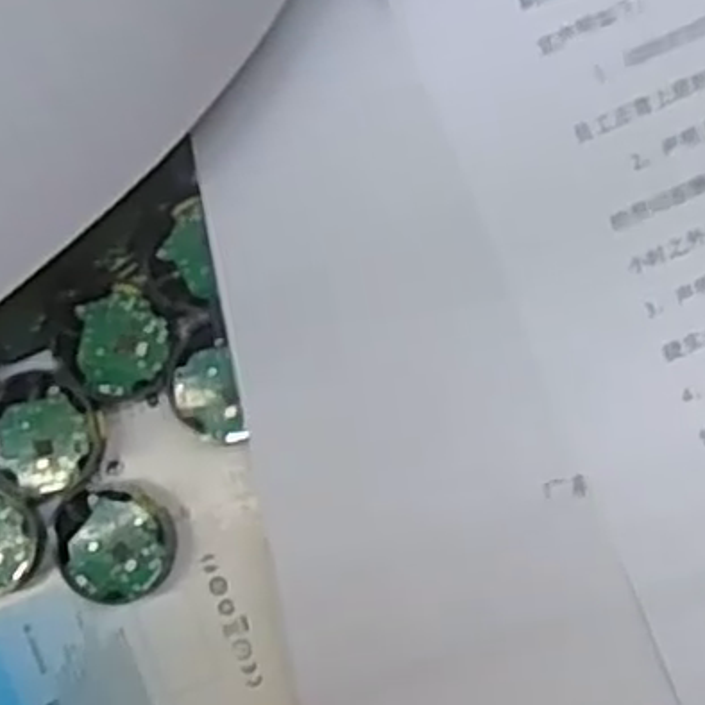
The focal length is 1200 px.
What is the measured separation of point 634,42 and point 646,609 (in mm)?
134

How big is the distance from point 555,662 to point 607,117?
0.131 m

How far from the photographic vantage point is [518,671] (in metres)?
0.289

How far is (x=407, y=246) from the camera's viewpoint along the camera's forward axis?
0.292m

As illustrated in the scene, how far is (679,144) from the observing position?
0.951ft

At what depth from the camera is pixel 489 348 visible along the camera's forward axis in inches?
11.45

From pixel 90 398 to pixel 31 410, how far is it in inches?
0.62

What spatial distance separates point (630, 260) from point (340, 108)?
0.078 metres

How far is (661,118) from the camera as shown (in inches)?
11.42

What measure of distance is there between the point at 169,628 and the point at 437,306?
0.106m

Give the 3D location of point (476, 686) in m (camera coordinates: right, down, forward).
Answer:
(0.031, 0.082, 0.290)

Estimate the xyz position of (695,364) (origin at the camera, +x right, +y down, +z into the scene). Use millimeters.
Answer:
(81, 3, 288)

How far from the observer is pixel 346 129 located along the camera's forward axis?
11.55 inches

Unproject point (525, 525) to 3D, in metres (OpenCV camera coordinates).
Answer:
(0.042, 0.042, 0.289)

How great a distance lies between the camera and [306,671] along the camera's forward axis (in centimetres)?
29.1

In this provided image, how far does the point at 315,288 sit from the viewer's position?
291 millimetres

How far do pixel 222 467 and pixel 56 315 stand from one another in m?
0.057

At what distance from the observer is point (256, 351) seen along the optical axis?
0.289 meters
